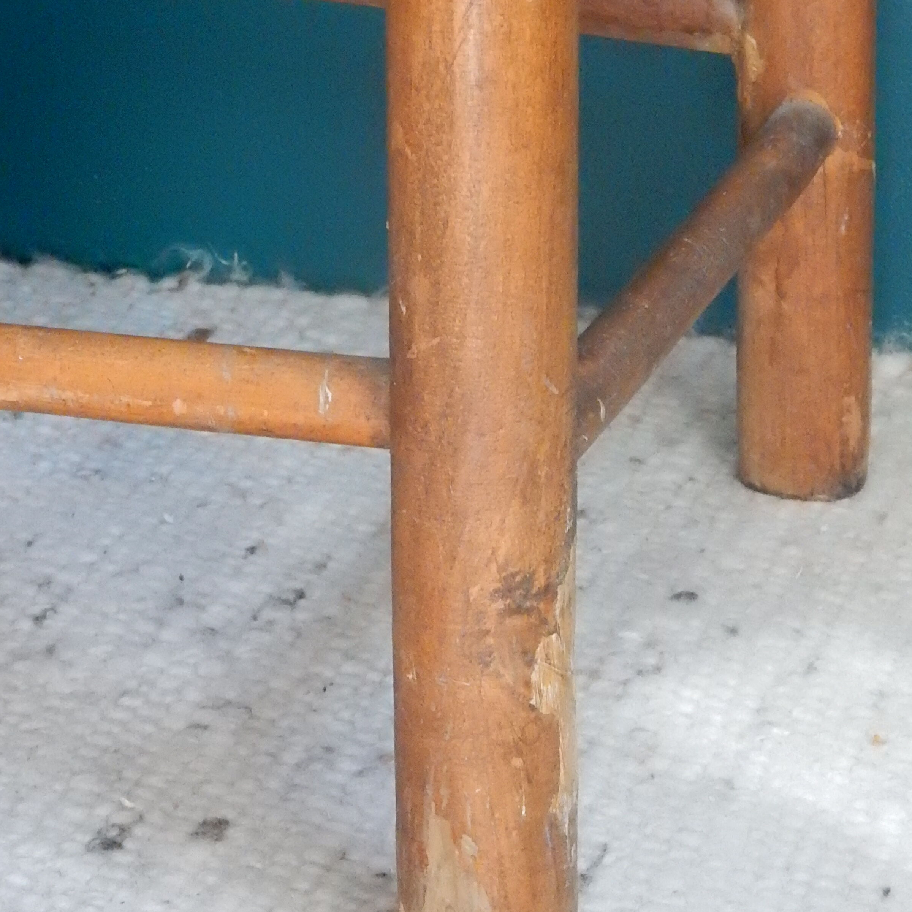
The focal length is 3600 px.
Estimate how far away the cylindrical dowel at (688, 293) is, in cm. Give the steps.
Edge pixels: (824, 106), (576, 402)
Actual size ≈ 10.4 cm
Apparent size = sqrt((824 - 576)^2 + (402 - 106)^2) = 386 px
Distance = focal length * actual size / apparent size = 3600 * 10.4 / 386 = 97.0 cm
